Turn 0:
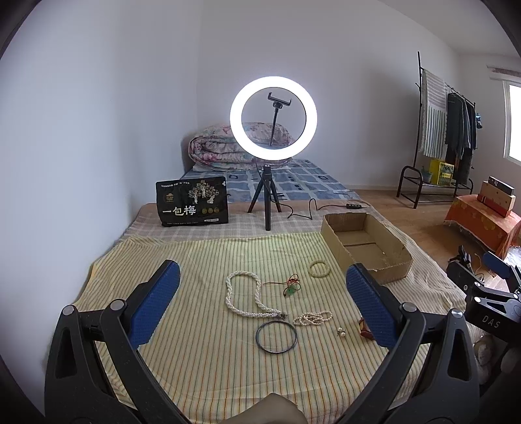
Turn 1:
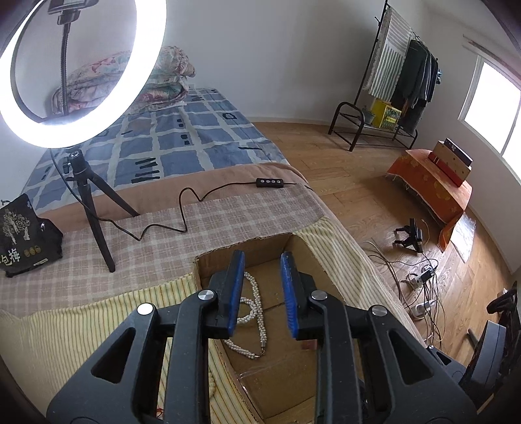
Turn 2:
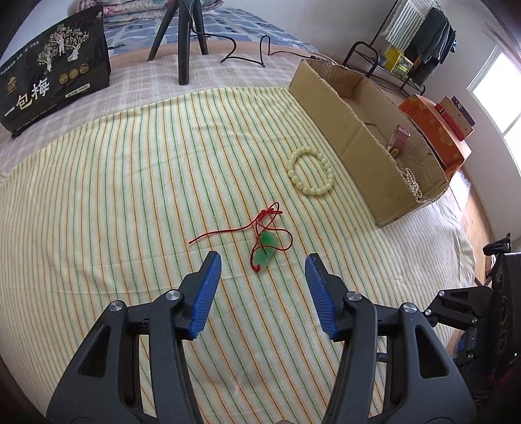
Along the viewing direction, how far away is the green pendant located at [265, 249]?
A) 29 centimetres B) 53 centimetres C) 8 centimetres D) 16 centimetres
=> D
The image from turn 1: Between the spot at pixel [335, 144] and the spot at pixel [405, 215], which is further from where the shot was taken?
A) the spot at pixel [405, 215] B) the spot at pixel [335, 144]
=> B
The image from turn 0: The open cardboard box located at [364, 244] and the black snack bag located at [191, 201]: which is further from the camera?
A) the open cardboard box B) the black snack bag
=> B
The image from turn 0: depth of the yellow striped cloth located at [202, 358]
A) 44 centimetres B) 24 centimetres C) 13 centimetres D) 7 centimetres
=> B
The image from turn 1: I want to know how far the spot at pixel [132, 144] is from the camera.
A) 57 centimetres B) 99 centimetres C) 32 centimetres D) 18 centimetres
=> A
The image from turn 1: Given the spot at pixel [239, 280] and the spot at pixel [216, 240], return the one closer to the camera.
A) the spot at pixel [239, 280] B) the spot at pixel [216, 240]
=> A
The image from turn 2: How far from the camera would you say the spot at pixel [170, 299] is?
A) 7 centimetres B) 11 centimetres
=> A
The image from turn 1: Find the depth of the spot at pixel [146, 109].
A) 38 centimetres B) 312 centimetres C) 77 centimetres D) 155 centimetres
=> C
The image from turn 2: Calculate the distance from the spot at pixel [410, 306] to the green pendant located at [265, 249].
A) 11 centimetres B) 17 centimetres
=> A
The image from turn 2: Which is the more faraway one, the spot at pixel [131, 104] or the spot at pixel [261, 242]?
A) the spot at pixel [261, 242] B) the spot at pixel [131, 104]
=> B
